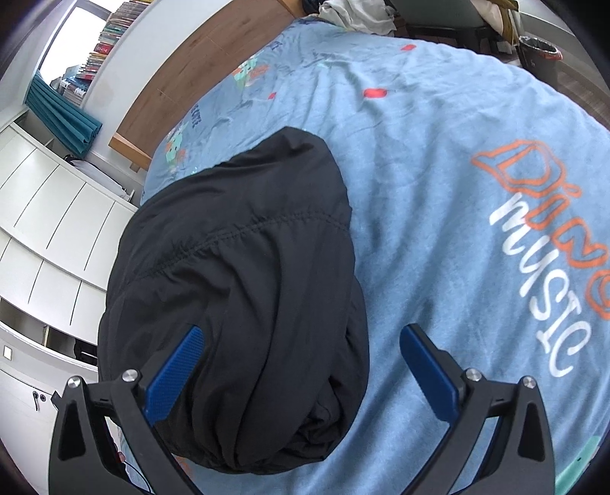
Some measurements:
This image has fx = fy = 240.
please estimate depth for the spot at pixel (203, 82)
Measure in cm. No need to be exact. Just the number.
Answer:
102
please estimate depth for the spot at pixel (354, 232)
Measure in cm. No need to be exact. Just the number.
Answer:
22
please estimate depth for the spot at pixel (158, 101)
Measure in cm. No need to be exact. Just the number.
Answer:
103
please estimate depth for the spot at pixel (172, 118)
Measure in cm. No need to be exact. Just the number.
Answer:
115
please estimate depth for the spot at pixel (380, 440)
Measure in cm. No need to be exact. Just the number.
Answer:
12
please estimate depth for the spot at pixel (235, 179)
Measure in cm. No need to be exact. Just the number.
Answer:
25
